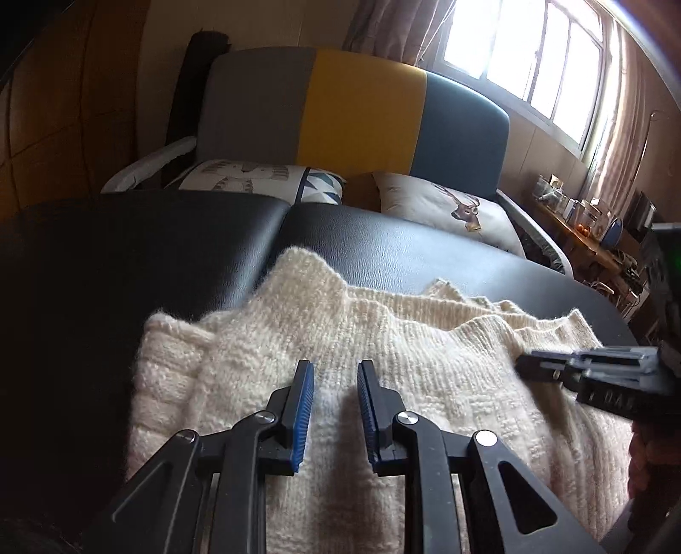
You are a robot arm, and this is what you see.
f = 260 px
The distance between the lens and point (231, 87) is 646 mm.
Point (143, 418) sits 93 mm from the camera.
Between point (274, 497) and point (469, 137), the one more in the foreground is point (274, 497).
